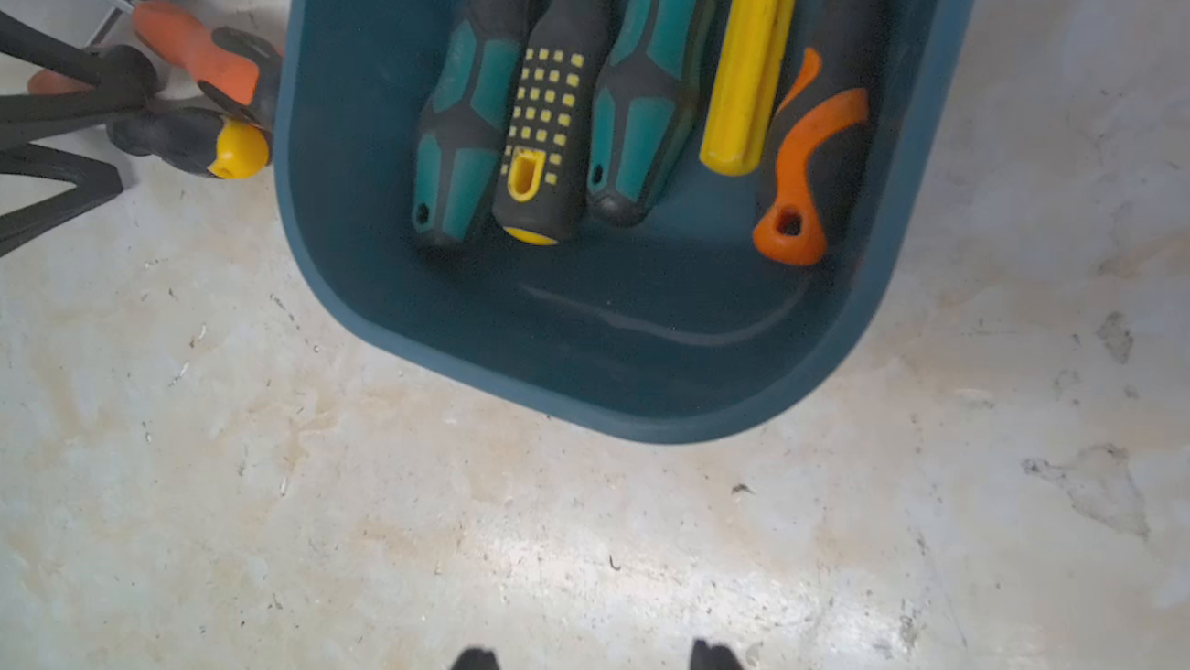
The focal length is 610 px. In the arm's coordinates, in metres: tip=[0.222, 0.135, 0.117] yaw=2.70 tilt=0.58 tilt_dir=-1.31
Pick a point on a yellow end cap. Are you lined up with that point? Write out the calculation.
Yellow end cap: pixel (241, 153)
Spot straight below the gripper: (733, 464)
Error right in the image ≈ -0.191 m
Error up in the image ≈ 0.101 m
Image right, in the arm's axes = (cos(yaw), sin(yaw)) = (cos(2.70), sin(2.70)) = (-0.904, 0.427)
Image up, in the arm's axes = (-sin(yaw), cos(yaw)) = (-0.427, -0.904)
Move = error right × image right + error up × image up = -0.191 × (-0.904, 0.427) + 0.101 × (-0.427, -0.904) = (0.130, -0.173) m
Target = tip + move = (0.222, 0.135) + (0.130, -0.173) = (0.352, -0.038) m
Distance to move = √(0.130² + (-0.173)²) = 0.216 m
Lined up (within 0.02 m)? 0.216 ≥ 0.02, so no
